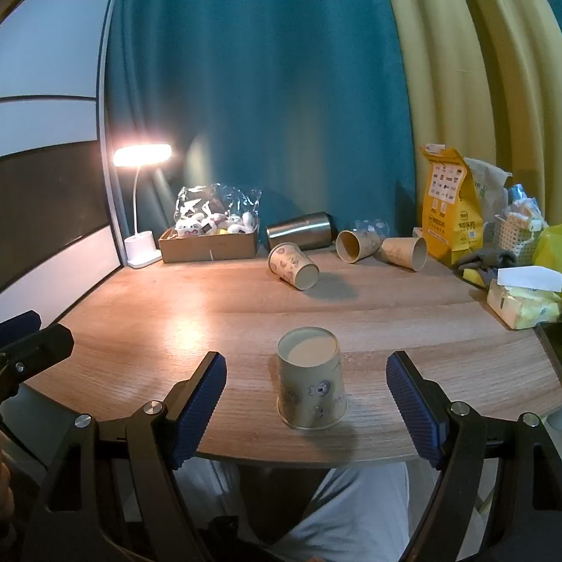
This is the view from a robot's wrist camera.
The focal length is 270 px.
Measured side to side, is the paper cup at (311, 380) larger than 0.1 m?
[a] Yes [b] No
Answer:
[b]
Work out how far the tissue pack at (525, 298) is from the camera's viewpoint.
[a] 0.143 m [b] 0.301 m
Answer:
[b]
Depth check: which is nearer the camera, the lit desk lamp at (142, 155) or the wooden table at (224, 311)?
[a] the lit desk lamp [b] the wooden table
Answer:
[b]
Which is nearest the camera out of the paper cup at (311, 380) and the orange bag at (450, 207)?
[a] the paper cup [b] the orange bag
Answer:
[a]
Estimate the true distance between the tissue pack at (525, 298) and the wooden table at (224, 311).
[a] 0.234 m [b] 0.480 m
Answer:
[b]
